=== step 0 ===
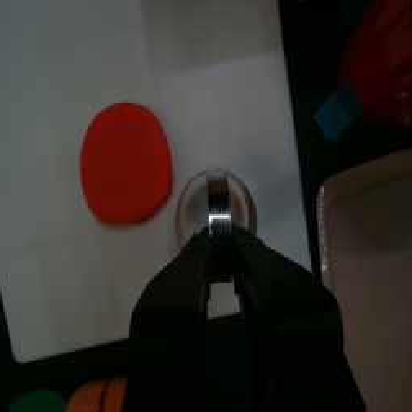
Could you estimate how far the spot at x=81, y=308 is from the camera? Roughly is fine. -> Approx. 235 mm
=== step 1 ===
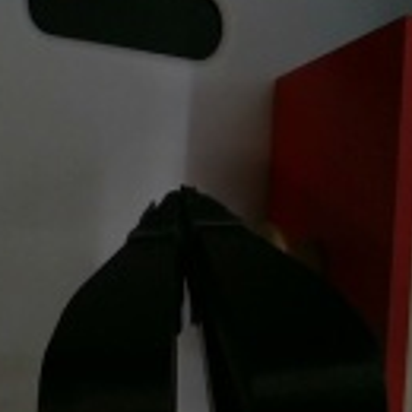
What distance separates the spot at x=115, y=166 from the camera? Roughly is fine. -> Approx. 233 mm
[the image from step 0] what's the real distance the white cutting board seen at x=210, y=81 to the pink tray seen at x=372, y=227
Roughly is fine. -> Approx. 180 mm
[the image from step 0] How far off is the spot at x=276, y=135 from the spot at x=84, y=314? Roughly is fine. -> Approx. 213 mm
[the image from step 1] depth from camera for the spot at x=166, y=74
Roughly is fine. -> Approx. 239 mm
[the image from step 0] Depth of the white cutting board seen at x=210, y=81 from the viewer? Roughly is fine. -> Approx. 218 mm
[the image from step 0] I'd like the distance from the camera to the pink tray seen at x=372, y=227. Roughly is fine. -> Approx. 237 mm
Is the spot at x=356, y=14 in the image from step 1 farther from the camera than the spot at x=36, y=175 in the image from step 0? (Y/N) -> Y
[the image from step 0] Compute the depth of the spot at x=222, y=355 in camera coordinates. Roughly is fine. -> Approx. 244 mm
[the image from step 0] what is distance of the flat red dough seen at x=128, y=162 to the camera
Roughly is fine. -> Approx. 218 mm
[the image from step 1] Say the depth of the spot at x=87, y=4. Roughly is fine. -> Approx. 229 mm
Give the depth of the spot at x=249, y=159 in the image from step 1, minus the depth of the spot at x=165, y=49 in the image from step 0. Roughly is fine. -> 35 mm
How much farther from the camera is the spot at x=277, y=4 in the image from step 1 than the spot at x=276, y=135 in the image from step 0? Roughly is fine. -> 36 mm
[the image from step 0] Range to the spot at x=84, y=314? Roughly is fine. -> Approx. 236 mm
